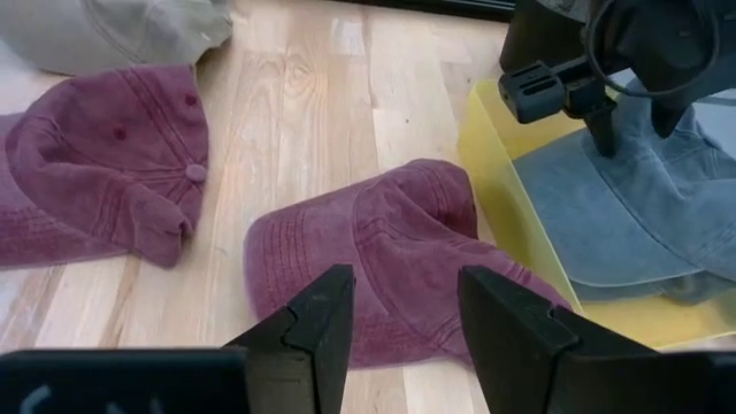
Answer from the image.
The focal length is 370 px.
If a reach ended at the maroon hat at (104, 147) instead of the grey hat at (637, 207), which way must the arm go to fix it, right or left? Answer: Right.
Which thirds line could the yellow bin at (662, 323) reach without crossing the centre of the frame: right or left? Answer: Right.
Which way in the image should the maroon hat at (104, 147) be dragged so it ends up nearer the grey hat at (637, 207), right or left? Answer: Right.
